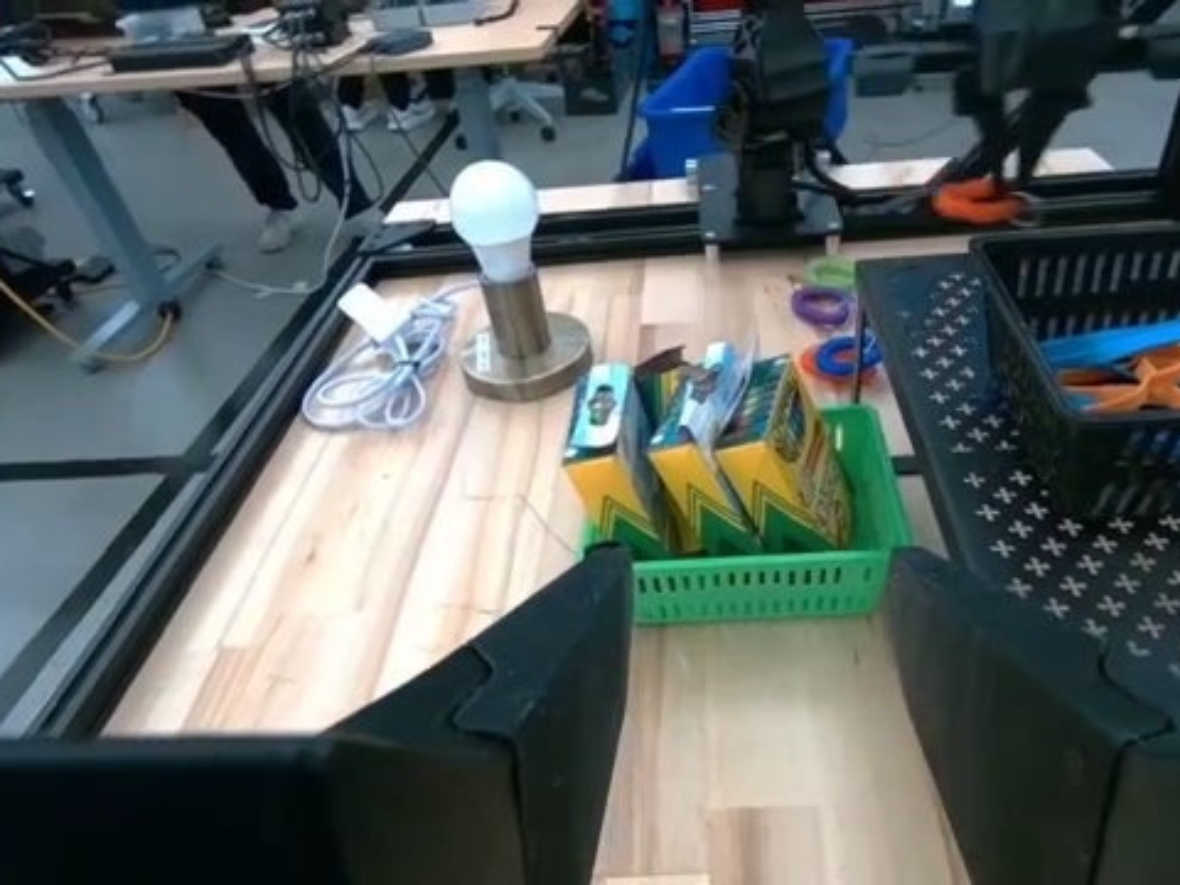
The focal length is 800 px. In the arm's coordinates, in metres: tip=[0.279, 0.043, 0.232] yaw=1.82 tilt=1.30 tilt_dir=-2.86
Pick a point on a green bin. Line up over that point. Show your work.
Green bin: at (748, 578)
Where the gripper would land: below the picture
Gap right in the picture ≈ -0.010 m
Gap up in the picture ≈ 0.195 m
Picture right, in the arm's axes = (cos(yaw), sin(yaw)) = (cos(1.82), sin(1.82)) = (-0.247, 0.969)
Picture up, in the arm's axes = (-sin(yaw), cos(yaw)) = (-0.969, -0.247)
Move = gap right × picture right + gap up × picture up = -0.010 × (-0.247, 0.969) + 0.195 × (-0.969, -0.247) = (-0.186, -0.058) m
Target = tip + move = (0.279, 0.043) + (-0.186, -0.058) = (0.093, -0.015) m
Length of the move = √((-0.186)² + (-0.058)²) = 0.195 m
Lined up before the move (within 0.02 m)? 0.195 ≥ 0.02, so no
